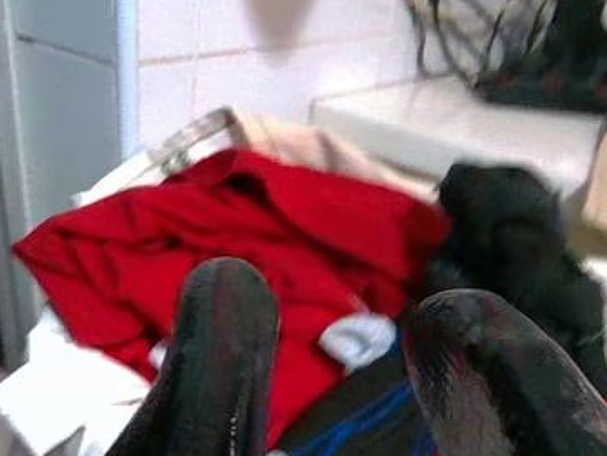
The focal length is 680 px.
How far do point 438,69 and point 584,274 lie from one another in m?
0.590

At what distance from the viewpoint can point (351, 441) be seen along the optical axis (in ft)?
0.932

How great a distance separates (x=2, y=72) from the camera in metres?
0.579

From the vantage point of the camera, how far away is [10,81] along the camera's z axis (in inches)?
22.87

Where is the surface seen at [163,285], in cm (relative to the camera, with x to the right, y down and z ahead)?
(-7.7, 3.2, 36.5)

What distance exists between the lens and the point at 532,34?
936mm

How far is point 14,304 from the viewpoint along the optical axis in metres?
0.696

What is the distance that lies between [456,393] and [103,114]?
0.489 metres

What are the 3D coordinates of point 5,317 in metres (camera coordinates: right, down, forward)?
(-0.319, 0.096, 0.708)

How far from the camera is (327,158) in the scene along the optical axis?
19.32 inches

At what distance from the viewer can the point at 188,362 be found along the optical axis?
73mm

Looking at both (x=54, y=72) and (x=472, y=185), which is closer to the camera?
(x=472, y=185)

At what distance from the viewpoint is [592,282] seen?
316mm

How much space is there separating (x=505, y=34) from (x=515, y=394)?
920mm

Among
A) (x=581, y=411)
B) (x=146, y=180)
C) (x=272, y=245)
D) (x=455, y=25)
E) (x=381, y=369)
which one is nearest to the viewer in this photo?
(x=581, y=411)

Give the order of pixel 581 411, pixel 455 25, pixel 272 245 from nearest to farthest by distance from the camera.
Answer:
1. pixel 581 411
2. pixel 272 245
3. pixel 455 25

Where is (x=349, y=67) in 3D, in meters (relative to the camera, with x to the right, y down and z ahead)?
(0.048, -0.170, 0.737)

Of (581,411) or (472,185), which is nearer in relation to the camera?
(581,411)

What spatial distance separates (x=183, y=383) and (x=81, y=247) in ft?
1.040

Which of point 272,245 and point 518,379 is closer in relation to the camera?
point 518,379

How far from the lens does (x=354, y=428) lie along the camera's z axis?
290 mm

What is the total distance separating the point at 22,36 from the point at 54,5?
0.180ft

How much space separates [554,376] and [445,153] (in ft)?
1.888
